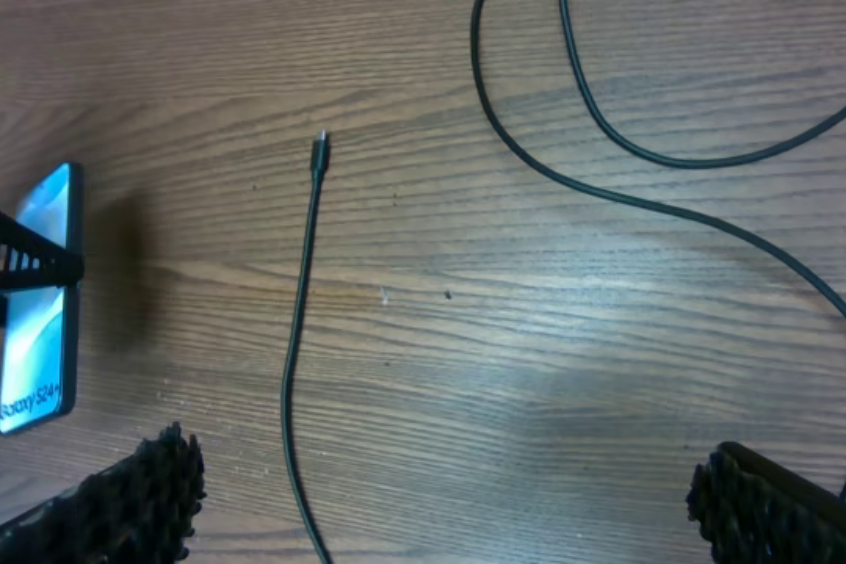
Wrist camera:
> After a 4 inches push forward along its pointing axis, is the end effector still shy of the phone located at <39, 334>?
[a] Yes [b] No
[a] Yes
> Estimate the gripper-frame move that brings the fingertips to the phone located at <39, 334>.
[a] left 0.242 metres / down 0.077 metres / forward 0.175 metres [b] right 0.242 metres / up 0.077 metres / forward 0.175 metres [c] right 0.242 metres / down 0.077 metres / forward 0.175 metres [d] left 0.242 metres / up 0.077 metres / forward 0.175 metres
[a] left 0.242 metres / down 0.077 metres / forward 0.175 metres
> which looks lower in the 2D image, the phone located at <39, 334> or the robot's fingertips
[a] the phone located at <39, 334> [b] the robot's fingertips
[b] the robot's fingertips
